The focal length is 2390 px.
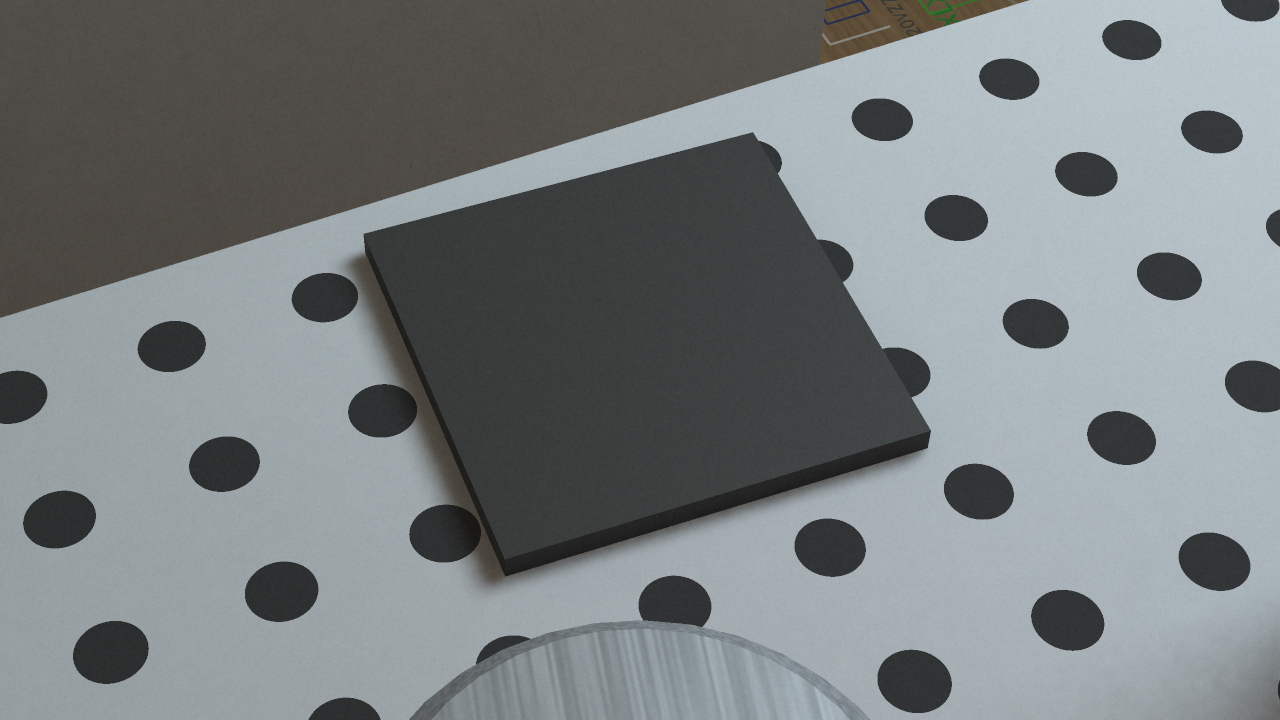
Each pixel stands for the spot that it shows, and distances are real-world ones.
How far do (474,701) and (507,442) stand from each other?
162 millimetres

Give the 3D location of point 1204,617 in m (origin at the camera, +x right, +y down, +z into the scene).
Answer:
(0.106, 0.049, 0.451)

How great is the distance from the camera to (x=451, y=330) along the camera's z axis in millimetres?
485

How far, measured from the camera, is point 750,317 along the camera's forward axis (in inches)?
19.25

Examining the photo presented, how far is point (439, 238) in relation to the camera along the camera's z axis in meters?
0.501

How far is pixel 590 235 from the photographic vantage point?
19.79 inches

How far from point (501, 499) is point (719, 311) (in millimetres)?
65

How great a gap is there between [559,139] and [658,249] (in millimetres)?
348

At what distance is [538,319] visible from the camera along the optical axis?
487mm

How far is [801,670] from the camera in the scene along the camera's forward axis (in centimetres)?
31.4

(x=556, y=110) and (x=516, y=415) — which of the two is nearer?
(x=516, y=415)

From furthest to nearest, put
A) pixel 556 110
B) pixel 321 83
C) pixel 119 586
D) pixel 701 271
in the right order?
pixel 556 110 → pixel 321 83 → pixel 701 271 → pixel 119 586

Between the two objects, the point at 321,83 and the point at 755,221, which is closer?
the point at 755,221

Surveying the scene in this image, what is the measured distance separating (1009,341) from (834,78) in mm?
84

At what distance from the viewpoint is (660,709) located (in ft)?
1.006

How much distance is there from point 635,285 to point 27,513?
0.130 meters

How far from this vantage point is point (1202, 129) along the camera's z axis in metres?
0.536

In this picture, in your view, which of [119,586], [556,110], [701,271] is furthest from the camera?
[556,110]

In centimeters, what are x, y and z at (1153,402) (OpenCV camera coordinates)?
(10.4, 0.9, 48.5)

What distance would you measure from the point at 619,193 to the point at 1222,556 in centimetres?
14.6

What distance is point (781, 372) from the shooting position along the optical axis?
480 mm

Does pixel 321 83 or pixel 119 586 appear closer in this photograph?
pixel 119 586

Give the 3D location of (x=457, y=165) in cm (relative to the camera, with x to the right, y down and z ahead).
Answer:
(-6.3, -6.7, 83.0)
